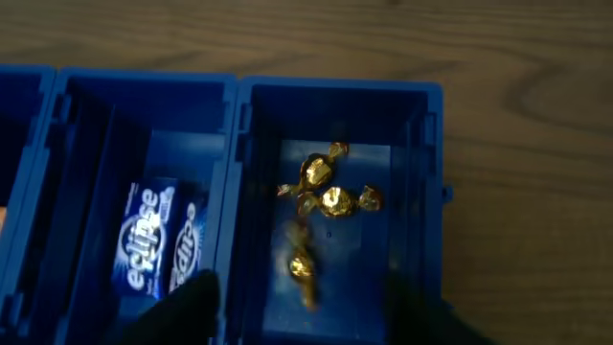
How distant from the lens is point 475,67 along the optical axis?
24.0cm

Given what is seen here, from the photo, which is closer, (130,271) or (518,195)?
(130,271)

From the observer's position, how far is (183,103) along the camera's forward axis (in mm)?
190

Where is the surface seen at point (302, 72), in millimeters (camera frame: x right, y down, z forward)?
(-2, -82, 248)

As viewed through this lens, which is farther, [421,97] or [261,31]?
[261,31]

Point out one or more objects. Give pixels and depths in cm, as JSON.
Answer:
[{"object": "blue packets", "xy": [158, 241], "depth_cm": 20.0}, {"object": "gold candies", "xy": [329, 194], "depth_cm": 21.8}]

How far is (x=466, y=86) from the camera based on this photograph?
23.7cm

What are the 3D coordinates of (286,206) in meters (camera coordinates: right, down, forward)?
(-0.013, 0.022, 0.223)

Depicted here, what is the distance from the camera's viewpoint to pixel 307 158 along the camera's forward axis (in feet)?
0.746

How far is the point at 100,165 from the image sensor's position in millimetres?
191

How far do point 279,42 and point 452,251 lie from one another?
0.675 feet

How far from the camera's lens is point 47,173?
15.8cm

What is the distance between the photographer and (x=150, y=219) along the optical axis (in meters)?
0.203

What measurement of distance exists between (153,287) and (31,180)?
0.090 meters

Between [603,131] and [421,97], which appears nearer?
[421,97]

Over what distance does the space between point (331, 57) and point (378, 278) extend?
170 millimetres

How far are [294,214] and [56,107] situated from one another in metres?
0.150

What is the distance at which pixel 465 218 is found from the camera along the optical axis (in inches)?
8.58
